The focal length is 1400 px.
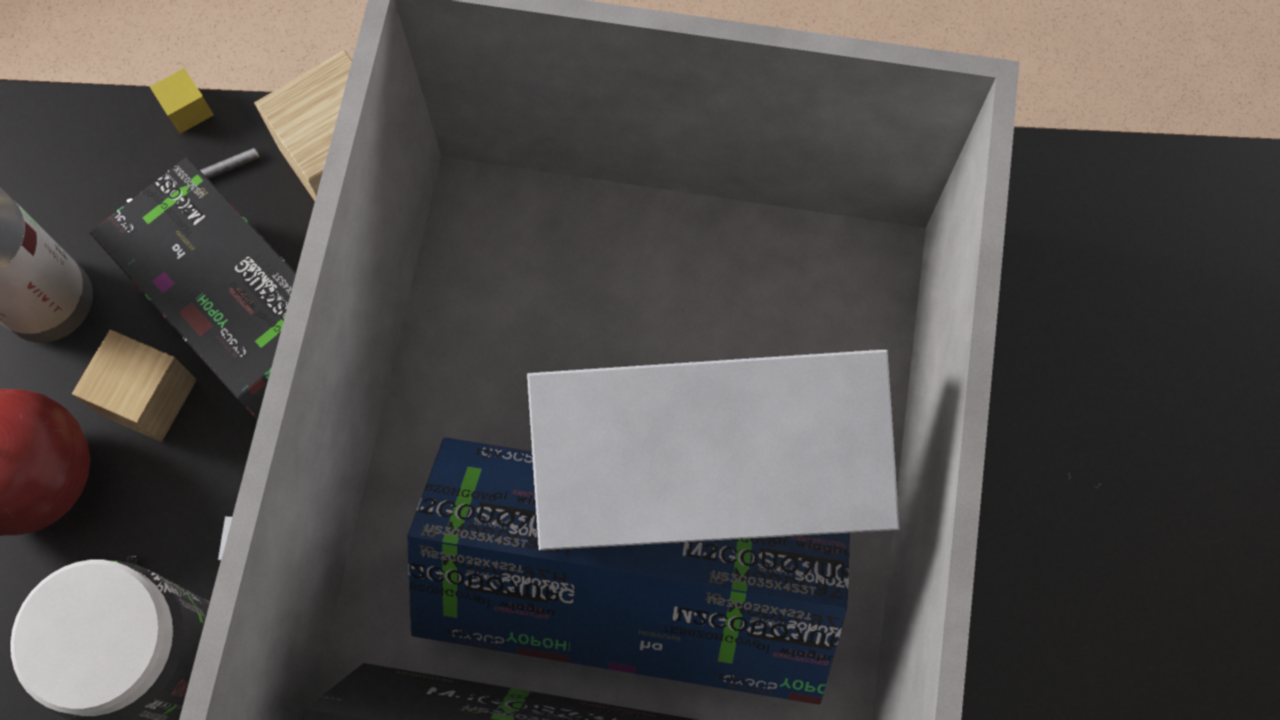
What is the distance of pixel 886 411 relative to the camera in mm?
586

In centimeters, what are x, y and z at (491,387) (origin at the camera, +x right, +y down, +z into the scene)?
(-8.1, 1.5, 76.1)

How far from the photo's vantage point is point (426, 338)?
30.33 inches

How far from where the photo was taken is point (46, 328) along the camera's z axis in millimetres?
758

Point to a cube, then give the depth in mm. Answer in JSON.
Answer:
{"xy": [135, 385], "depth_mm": 725}

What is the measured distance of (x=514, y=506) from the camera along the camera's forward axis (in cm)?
65.7

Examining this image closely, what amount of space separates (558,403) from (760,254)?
8.99 inches

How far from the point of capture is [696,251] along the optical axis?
30.96 inches

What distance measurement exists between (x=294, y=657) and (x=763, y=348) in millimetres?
295

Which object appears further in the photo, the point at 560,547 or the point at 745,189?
the point at 745,189

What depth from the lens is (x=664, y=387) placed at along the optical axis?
0.594m

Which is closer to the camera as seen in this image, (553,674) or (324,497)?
(324,497)

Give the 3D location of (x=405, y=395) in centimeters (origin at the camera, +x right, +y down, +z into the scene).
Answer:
(-12.8, 1.9, 76.0)

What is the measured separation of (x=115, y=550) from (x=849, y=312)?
0.415m

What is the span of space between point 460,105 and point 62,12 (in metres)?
1.403

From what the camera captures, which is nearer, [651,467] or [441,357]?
[651,467]

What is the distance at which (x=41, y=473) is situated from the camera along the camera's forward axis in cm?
69.1

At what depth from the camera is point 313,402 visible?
0.624 meters
